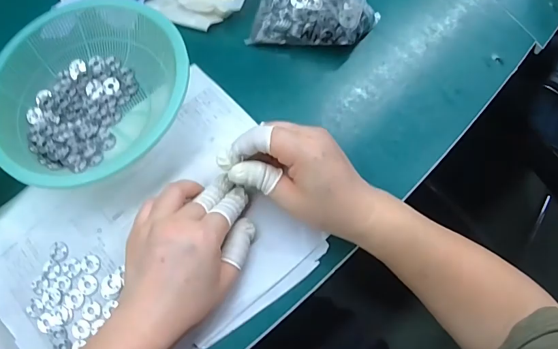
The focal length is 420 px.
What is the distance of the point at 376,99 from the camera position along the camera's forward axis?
0.414m

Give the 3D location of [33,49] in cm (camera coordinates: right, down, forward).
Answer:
(-23.1, -12.7, 34.4)

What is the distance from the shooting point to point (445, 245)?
316mm

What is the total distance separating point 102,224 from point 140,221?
0.057 m

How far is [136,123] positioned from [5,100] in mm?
129

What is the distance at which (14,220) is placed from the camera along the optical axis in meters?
0.322

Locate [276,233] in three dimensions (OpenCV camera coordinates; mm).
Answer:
(-2, 49, 352)

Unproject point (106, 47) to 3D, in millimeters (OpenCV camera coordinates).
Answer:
(-169, -131, 386)

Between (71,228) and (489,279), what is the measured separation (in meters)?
0.359

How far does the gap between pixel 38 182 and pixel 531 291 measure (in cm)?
43.0

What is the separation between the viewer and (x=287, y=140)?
0.984 feet

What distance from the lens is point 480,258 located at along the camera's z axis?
0.320m

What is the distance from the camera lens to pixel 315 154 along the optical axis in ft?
0.971

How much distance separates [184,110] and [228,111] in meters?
0.041

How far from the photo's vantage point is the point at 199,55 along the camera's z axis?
41.0cm

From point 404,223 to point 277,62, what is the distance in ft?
0.681

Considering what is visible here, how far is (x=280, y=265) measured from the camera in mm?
338

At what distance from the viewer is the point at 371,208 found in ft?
1.023
